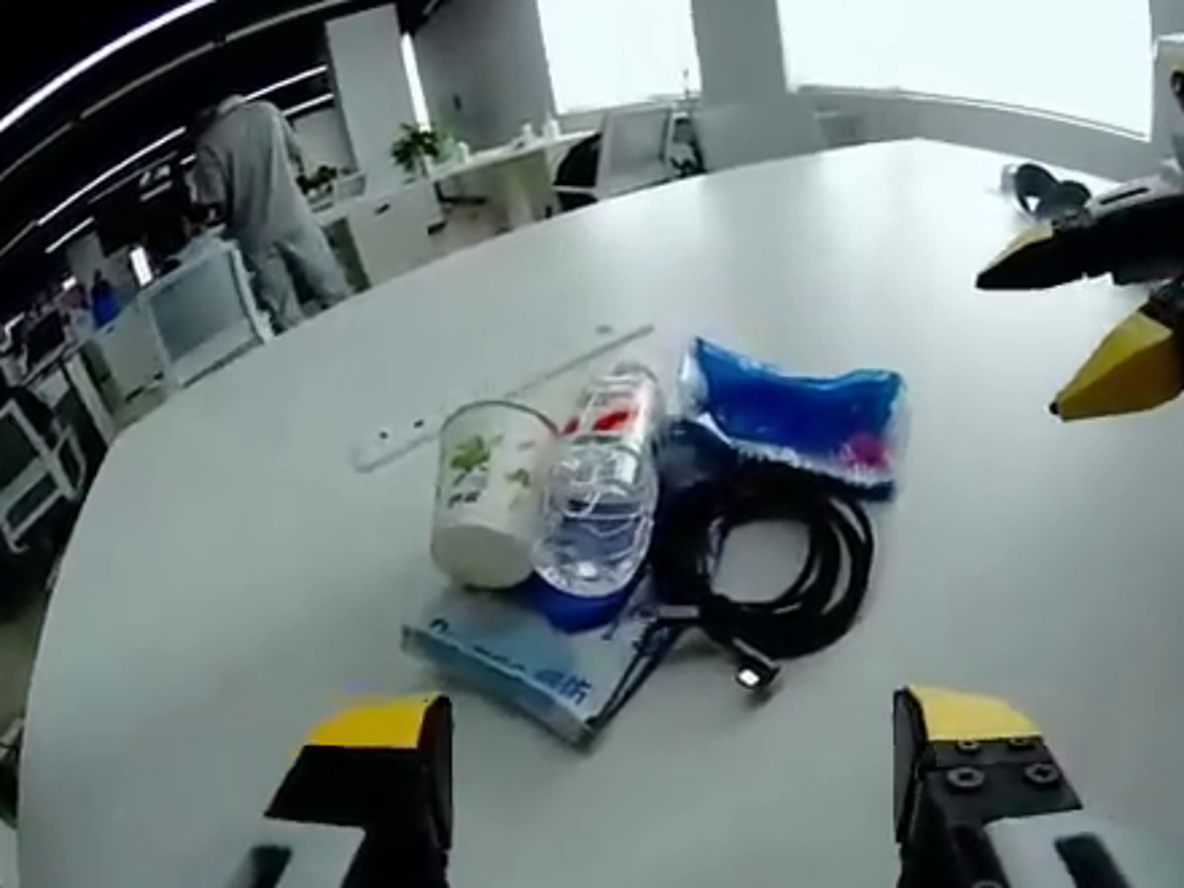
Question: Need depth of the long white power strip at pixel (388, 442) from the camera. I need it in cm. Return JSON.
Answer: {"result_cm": 44.1}

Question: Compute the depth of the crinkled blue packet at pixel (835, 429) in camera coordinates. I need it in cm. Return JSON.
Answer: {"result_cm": 32.7}

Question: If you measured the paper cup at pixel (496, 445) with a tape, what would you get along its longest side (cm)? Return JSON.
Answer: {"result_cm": 9.8}

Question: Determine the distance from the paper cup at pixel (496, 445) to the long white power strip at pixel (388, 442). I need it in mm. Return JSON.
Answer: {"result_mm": 213}

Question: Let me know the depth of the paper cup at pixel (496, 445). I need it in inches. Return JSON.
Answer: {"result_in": 11.2}

